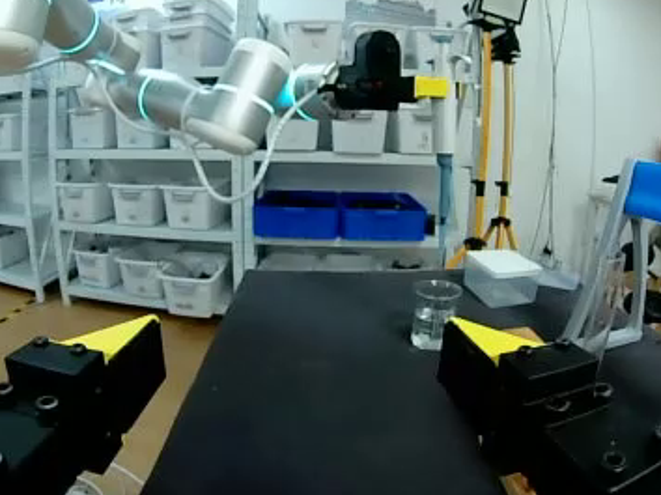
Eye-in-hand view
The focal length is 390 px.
### Can you tell how far pixel (579, 73) is from the camera? Reply in plain English.
Maybe 7.4 feet.

### Does pixel (226, 111) fall at a range of less than 4 feet from the camera? (yes/no)
Yes

### I'd like to know which is nearer the camera: pixel (2, 327) or pixel (239, 466). Reply in plain English.
Pixel (239, 466) is closer.

### how far away is pixel (540, 314) from the camera in this shot
Reply in plain English.
Looks like 2.0 feet.

